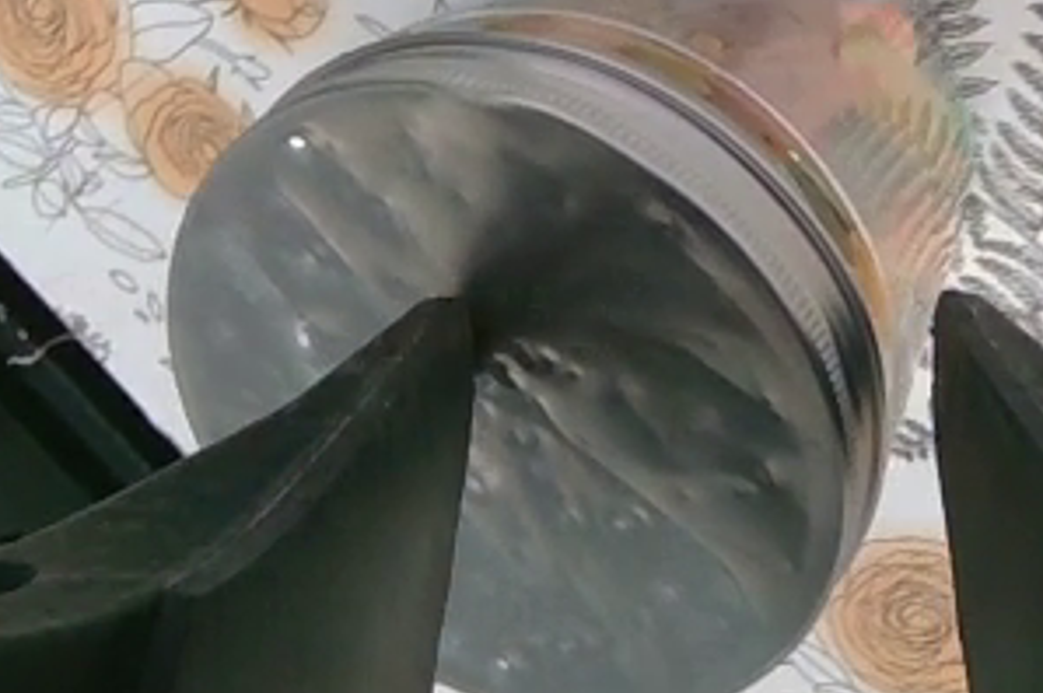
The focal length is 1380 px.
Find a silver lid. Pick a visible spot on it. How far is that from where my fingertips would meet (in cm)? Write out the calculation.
Where the fingertips would meet: at (705, 329), depth ≈ 14.9 cm
Silver lid: at (673, 460), depth ≈ 14.5 cm
Forward = object depth − fingertip depth = 14.5 − 14.9 = -0.4 cm
Right of the fingertips ≈ -0.3 cm
Down from the fingertips ≈ 1.3 cm
Distance = √(forward² + right² + down²) = √((-0.4)² + (-0.3)² + 1.3²) = 1.4 cm
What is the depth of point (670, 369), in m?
0.14
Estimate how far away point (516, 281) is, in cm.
14.3
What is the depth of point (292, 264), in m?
0.15
